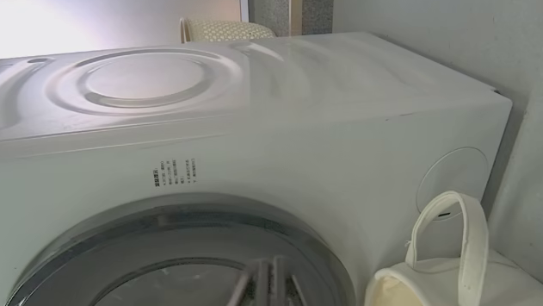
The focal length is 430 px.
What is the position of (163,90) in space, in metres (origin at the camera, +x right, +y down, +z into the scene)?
(-0.146, -0.081, 0.585)

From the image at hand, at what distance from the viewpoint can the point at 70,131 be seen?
0.483m

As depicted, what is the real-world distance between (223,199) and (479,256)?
0.275 metres

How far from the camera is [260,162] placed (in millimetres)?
483

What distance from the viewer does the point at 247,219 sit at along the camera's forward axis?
46.9cm

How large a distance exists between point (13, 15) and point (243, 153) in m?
0.987

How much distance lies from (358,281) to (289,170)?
21.2 cm

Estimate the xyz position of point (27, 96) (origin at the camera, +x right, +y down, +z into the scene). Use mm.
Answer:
(-326, -74, 579)

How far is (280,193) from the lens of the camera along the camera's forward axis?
1.650ft

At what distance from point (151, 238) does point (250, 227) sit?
109mm

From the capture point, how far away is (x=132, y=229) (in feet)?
1.484

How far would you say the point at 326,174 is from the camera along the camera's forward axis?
50.5cm

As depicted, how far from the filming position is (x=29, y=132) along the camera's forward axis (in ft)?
1.588

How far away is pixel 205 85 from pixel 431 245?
14.88 inches

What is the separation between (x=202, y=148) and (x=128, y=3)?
3.003ft

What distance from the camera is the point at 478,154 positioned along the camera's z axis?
0.542m

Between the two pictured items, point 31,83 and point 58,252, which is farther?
point 31,83

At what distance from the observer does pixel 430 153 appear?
0.526m

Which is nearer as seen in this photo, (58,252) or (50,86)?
(58,252)

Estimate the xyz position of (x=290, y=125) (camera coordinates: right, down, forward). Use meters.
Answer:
(0.020, -0.029, 0.477)
